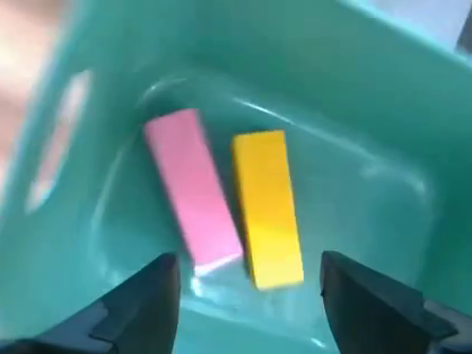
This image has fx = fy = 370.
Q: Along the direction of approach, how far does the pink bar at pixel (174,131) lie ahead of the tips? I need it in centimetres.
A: 6.9 centimetres.
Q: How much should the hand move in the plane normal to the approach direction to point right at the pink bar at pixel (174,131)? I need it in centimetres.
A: 3.1 centimetres to the left / 2.8 centimetres up.
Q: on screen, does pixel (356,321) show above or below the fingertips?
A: Below.
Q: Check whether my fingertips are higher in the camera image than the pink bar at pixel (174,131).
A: No.
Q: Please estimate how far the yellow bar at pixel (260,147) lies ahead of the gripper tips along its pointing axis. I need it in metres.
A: 0.075 metres.
